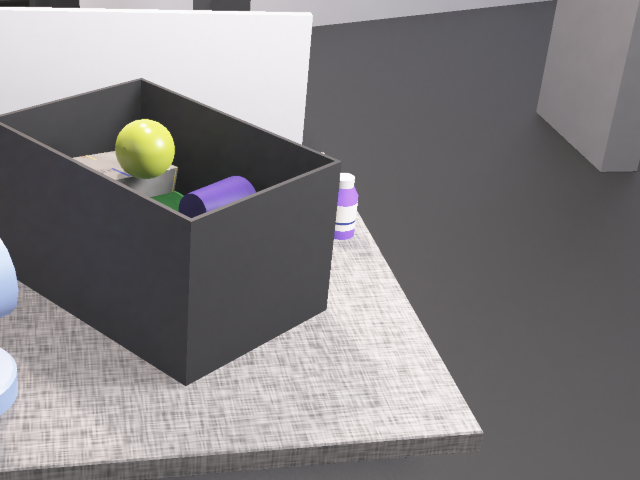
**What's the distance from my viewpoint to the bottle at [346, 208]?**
approx. 1.62 m

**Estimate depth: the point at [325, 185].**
approx. 1.35 m

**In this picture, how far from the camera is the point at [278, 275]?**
approx. 1.34 m

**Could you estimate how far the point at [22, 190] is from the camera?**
approx. 1.38 m

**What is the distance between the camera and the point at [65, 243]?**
approx. 1.35 m

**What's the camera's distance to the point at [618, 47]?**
approx. 3.50 m

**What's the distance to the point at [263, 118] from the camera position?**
approx. 2.11 m

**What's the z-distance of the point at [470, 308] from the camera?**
approx. 2.77 m

